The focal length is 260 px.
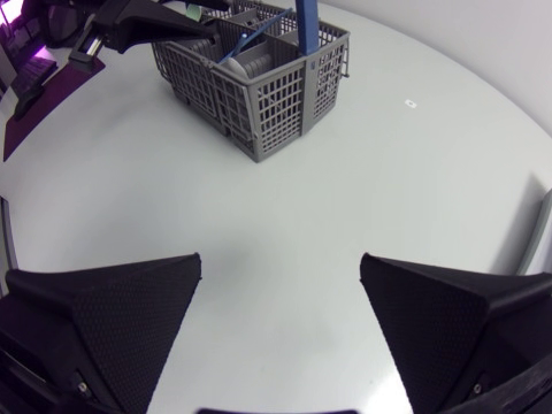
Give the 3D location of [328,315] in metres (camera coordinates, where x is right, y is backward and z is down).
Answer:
(0.047, -0.220, 0.099)

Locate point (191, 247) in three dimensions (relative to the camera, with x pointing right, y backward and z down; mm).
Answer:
(-86, -255, 42)

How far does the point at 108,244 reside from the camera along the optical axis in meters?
0.258

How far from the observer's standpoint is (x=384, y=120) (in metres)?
0.325

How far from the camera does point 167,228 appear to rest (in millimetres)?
266

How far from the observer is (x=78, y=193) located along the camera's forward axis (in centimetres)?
29.3

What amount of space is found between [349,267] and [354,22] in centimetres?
55.6

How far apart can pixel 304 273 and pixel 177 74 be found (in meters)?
0.270

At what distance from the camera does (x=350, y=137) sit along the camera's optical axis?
0.312 m

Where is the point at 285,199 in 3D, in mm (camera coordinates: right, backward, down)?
(10, -276, -8)

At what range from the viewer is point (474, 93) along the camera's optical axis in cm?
36.2

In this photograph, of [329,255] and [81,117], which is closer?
[329,255]

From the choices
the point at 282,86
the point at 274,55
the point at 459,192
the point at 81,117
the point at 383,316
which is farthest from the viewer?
the point at 81,117

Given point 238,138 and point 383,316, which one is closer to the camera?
point 383,316

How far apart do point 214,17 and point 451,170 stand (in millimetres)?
364

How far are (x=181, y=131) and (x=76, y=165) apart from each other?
187 mm

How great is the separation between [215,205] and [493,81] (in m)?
0.633

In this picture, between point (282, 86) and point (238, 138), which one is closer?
point (282, 86)

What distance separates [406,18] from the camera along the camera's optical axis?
0.441 m

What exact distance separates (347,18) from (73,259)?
2.335 feet

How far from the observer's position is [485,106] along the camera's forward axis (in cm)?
34.7

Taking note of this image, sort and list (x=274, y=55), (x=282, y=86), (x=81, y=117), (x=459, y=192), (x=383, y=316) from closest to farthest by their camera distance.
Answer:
(x=383, y=316), (x=282, y=86), (x=274, y=55), (x=459, y=192), (x=81, y=117)

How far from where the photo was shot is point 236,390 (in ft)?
0.626
